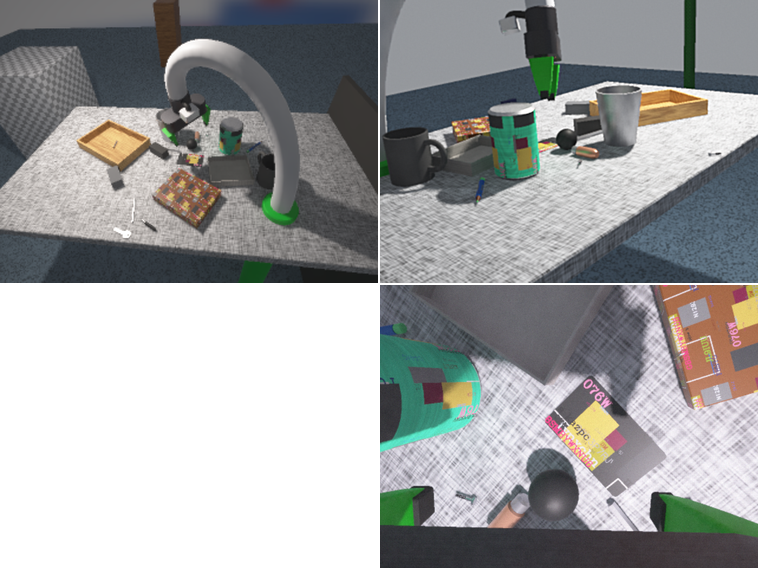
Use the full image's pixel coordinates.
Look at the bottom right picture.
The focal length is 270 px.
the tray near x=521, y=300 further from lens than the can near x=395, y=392 yep
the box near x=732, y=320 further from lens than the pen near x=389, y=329 nope
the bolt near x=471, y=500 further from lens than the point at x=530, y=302 yep
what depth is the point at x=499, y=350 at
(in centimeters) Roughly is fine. 20 centimeters
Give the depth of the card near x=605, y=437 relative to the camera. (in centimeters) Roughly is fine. 21 centimeters
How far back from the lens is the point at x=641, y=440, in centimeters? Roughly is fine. 21 centimeters
